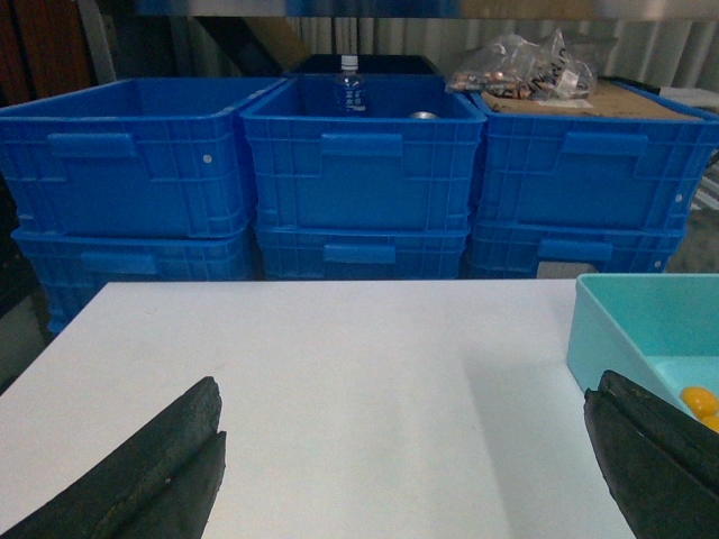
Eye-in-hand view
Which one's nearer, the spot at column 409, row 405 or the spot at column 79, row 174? Of the spot at column 409, row 405 and the spot at column 79, row 174, nearest the camera position is the spot at column 409, row 405.
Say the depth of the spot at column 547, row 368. Seen from the camera, the spot at column 547, row 368 lies at a depth of 47.0 centimeters.
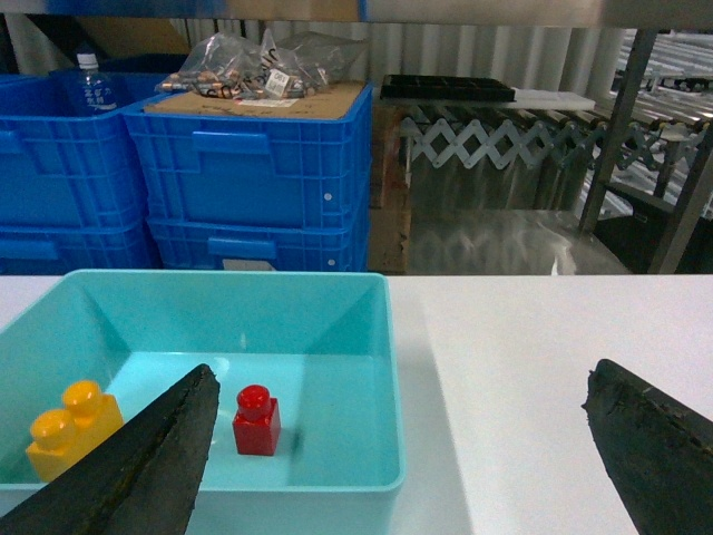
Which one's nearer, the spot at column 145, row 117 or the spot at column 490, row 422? Of the spot at column 145, row 117 and the spot at column 490, row 422, nearest the camera position is the spot at column 490, row 422.
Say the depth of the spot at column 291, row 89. Seen from the camera, the spot at column 291, row 89 lies at a depth of 78.4 centimeters.
